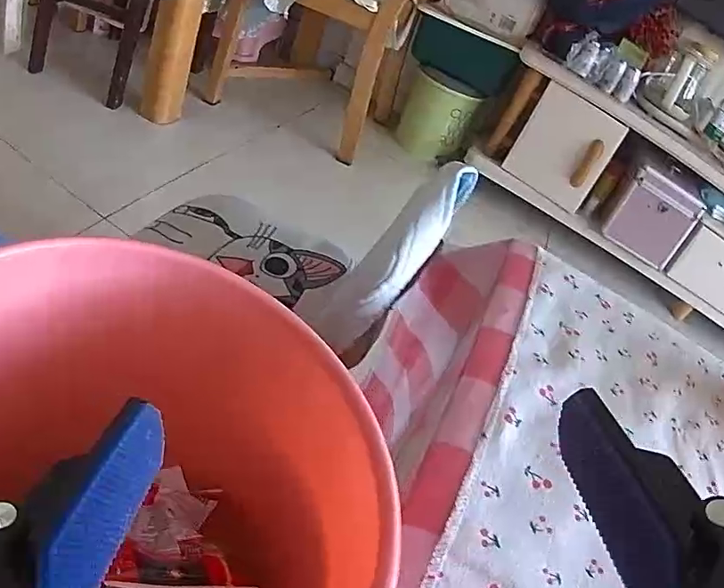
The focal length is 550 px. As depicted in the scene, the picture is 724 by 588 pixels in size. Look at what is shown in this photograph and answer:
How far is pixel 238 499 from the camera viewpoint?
0.938ft

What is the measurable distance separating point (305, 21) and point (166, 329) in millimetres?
1718

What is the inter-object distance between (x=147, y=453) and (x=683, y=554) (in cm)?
9.9

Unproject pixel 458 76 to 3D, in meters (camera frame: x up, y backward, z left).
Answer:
(0.606, -1.423, -0.271)

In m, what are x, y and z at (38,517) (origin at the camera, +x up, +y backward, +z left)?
(-0.036, -0.070, 0.051)

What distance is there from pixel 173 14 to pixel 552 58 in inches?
36.62

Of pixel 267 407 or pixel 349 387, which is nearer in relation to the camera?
pixel 349 387

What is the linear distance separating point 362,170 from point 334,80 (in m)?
0.57

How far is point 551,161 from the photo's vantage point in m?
1.36

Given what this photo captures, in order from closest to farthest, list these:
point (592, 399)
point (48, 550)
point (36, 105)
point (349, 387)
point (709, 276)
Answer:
point (48, 550) → point (592, 399) → point (349, 387) → point (36, 105) → point (709, 276)

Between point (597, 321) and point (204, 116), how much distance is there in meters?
1.21

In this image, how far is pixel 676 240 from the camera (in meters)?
1.28

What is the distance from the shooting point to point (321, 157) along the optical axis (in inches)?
54.53

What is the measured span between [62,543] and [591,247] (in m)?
1.62

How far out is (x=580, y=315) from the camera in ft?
1.37

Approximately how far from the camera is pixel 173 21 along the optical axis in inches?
41.74

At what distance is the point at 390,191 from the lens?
4.523 ft

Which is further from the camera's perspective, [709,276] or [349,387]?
[709,276]

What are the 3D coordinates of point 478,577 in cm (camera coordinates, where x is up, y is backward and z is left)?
(-13.1, -22.3, -5.3)

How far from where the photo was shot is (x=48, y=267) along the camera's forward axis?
21.0cm

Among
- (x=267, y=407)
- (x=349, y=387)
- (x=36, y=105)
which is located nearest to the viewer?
(x=349, y=387)

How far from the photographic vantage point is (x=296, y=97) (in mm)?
1599

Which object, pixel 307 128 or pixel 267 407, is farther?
pixel 307 128
